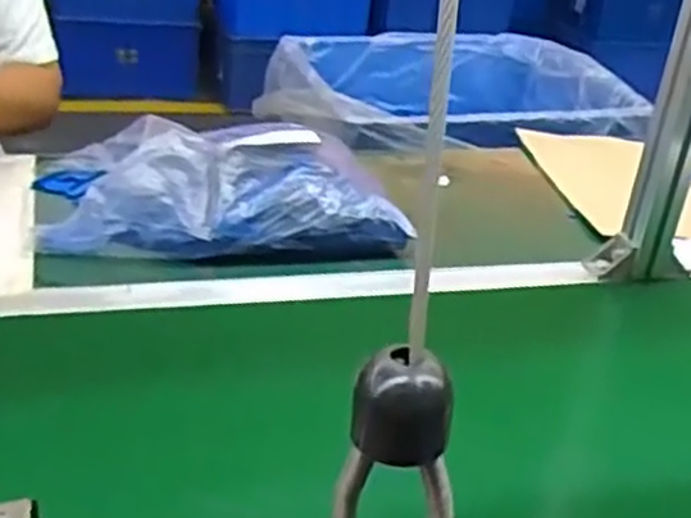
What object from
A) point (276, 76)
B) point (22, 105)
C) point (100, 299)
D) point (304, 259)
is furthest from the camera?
point (276, 76)

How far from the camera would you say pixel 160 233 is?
870mm

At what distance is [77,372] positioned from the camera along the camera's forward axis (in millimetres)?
860

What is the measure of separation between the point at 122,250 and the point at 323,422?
28.4 centimetres

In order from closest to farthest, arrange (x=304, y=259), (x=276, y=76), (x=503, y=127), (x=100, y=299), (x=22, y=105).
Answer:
(x=100, y=299) → (x=304, y=259) → (x=22, y=105) → (x=503, y=127) → (x=276, y=76)

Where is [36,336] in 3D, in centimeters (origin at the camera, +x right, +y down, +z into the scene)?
(-28.0, 7.0, 83.0)

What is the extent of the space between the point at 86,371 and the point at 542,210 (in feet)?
2.230

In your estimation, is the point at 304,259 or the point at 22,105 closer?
the point at 304,259

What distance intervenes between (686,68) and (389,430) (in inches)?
33.08

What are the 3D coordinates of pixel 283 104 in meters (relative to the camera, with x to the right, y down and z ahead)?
(-0.102, -0.255, 1.505)

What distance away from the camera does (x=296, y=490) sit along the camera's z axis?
38.40 inches

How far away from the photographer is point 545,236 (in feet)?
4.215

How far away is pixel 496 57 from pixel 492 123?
41.3 centimetres

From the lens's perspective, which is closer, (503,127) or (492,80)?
(503,127)

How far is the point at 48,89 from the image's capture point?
1.164m

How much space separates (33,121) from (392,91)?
0.720 meters

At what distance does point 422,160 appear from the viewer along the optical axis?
1.299m

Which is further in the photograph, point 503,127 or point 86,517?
point 503,127

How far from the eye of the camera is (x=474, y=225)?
4.250 ft

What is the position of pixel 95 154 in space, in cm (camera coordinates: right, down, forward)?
(-27.6, -11.5, 100.8)

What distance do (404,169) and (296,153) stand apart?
347 mm

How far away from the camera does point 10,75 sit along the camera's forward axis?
1.109 m

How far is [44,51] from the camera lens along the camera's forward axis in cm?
117.3
